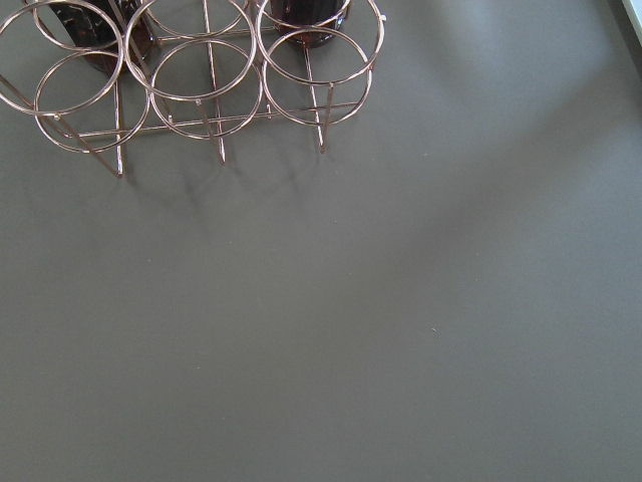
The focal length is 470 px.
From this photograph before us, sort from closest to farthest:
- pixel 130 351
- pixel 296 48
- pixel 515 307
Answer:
pixel 130 351 → pixel 515 307 → pixel 296 48

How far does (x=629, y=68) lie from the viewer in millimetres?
460

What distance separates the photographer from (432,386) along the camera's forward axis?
38.8cm

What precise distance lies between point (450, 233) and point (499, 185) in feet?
0.217

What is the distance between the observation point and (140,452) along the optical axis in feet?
1.197

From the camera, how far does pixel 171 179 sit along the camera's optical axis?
0.410m

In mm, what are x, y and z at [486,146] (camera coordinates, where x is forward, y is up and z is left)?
(434, 91, -153)

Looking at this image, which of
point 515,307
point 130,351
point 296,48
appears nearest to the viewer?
point 130,351

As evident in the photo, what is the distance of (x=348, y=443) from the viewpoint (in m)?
0.375

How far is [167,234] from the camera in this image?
40.0 cm

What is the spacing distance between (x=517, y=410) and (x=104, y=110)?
443 millimetres

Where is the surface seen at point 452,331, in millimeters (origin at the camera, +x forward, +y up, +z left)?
(398, -75, -112)

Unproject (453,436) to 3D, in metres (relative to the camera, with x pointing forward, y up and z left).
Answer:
(0.381, -0.157, -0.108)

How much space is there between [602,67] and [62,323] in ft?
1.803

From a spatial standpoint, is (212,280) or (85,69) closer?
(212,280)

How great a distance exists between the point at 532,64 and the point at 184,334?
16.17 inches

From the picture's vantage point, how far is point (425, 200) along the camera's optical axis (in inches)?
16.55

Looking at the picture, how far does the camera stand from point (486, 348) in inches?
15.63

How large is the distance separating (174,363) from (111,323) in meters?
0.061

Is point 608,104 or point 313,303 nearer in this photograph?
point 313,303

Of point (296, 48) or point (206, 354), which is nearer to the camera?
point (206, 354)

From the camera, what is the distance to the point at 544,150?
43.7 cm

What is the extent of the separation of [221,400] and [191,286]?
9.6cm
